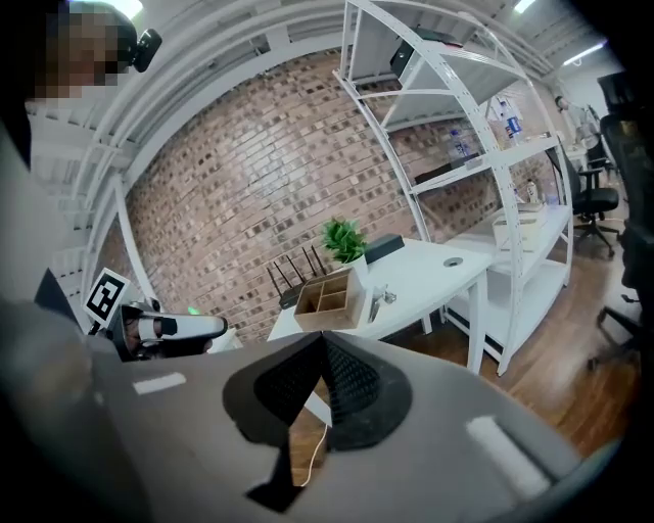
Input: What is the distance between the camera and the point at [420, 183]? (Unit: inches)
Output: 28.9 inches.
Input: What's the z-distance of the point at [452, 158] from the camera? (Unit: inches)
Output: 31.0 inches.
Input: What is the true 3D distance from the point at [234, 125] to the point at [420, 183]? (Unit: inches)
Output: 49.6 inches.
